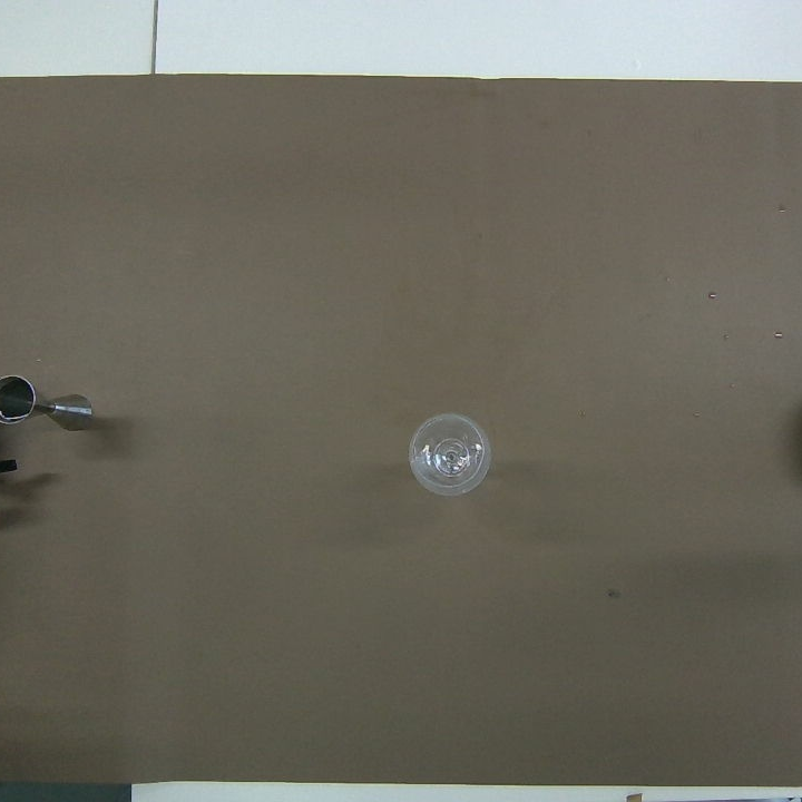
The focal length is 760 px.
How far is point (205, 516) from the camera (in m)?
0.845
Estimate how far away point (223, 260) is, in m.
0.878
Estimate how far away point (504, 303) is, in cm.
87.3
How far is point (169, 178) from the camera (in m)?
0.885
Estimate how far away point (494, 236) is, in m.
0.879
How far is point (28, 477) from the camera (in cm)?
84.6
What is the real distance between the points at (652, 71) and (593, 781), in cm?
80.5
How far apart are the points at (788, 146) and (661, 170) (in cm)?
15.2
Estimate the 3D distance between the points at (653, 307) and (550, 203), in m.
0.169
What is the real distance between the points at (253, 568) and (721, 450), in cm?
53.4
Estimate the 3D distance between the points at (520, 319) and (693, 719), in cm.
47.2
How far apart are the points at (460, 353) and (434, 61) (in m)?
0.352
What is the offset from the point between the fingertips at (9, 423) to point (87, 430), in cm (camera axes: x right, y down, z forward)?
6.7, 0.8, 3.3
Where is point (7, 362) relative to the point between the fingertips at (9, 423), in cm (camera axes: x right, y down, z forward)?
-3.0, -6.8, 4.5
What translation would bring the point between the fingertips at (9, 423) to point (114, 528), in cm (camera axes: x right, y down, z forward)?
10.2, 11.6, 2.1
